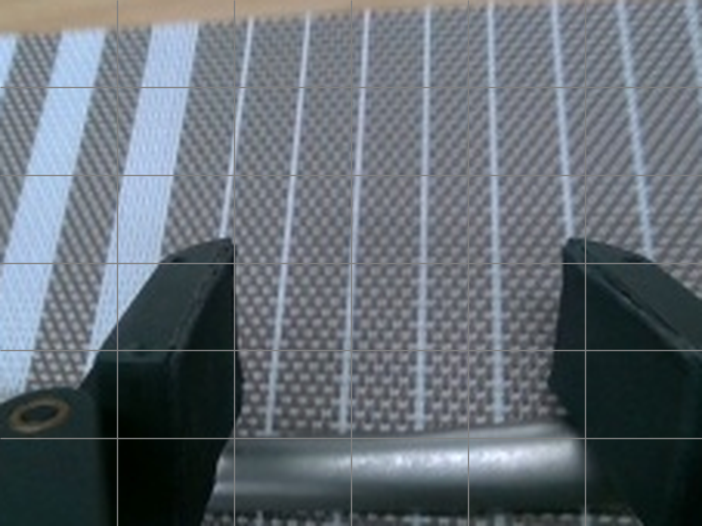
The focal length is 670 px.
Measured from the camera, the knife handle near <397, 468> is 11cm away.
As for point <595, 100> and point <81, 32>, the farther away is point <81, 32>.
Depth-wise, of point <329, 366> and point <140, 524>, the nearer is point <140, 524>.
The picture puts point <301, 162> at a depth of 13cm.
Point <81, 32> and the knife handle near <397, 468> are 12cm apart.
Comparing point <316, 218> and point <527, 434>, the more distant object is point <316, 218>.
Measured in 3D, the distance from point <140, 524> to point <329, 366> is 5cm.
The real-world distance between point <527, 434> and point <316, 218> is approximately 6cm.
